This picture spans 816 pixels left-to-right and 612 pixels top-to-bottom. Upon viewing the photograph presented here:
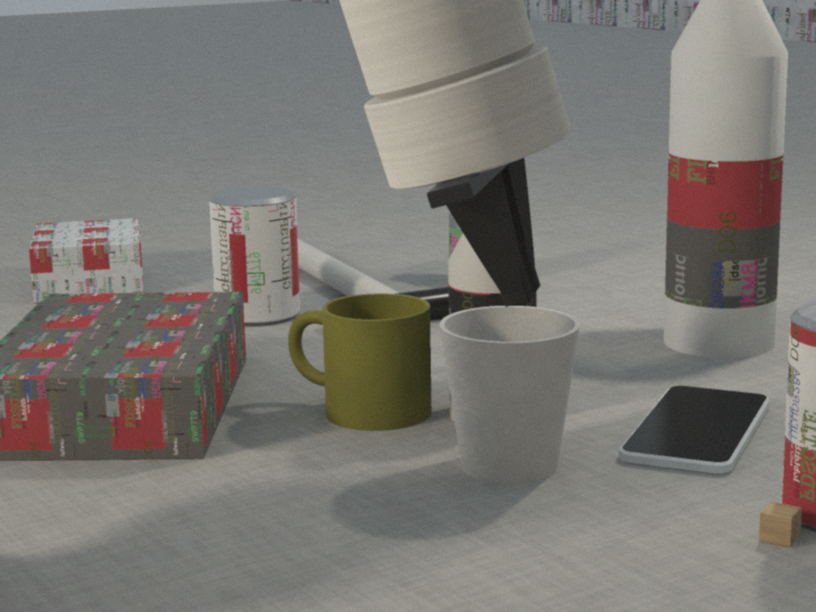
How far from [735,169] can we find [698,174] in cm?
2.8

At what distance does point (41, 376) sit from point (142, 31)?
369.9 cm

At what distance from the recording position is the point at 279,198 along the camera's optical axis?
1.28 meters

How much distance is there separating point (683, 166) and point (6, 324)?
1.953 feet

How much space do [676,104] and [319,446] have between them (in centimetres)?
39.7

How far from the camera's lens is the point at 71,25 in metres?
4.82

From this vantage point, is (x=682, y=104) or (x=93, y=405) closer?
(x=93, y=405)

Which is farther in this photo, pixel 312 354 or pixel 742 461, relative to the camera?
pixel 312 354

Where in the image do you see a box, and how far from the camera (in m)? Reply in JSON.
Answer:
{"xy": [120, 376], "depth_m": 0.973}

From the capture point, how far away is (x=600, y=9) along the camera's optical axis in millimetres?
4459

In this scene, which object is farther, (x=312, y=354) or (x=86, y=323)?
(x=312, y=354)

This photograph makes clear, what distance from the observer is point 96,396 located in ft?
3.20

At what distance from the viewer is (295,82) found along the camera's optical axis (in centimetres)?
313.7

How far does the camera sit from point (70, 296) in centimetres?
117.8

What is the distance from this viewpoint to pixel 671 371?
1.15 meters

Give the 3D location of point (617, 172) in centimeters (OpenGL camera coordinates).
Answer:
(27.8, 17.8, -201.4)

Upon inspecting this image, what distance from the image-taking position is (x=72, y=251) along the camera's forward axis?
4.534ft

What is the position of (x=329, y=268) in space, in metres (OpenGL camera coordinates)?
(-0.073, 0.035, -1.411)
